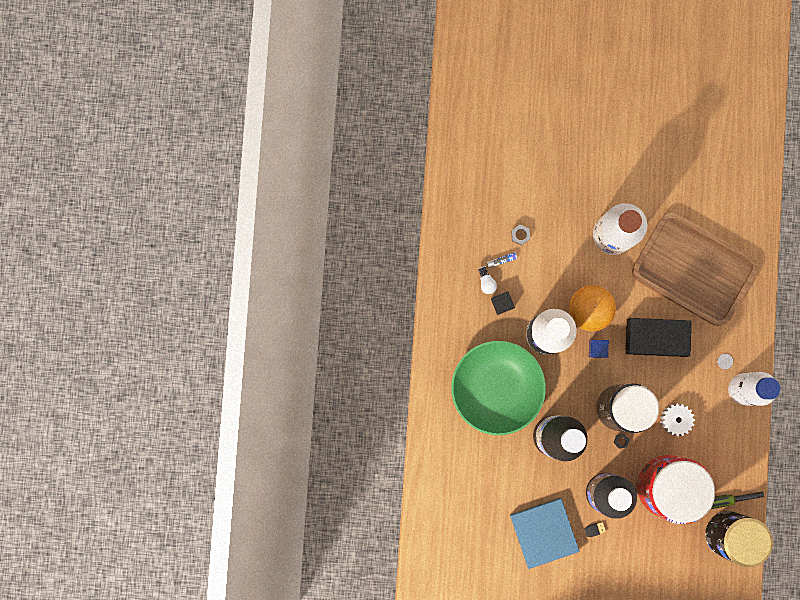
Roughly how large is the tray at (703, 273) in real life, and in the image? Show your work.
True size ≈ 15.8 cm
Endpoints: (647, 241), (742, 296)
Size in the image = √((742 - 647)² + (296 - 241)²) = 110 px
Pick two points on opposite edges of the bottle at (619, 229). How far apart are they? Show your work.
True size ≈ 5.9 cm
Endpoints: (604, 214), (635, 244)
Size in the image = √((635 - 604)² + (244 - 214)²) = 43 px
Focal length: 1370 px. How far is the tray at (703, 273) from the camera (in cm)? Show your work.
Distance from the camera = focal length · true size / size in the image = 1370 · 15.8 / 110 = 196.8 cm
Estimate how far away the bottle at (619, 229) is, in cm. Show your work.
Distance from the camera = focal length · true size / size in the image = 1370 · 5.9 / 43 = 188.0 cm
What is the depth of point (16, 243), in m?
2.874
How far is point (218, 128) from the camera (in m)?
2.891
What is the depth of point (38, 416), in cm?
284.8
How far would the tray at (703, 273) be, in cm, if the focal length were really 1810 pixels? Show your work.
Distance from the camera = focal length · true size / size in the image = 1810 · 15.8 / 110 = 260.0 cm
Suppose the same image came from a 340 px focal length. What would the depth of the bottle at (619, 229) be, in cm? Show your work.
Distance from the camera = focal length · true size / size in the image = 340 · 5.9 / 43 = 46.7 cm
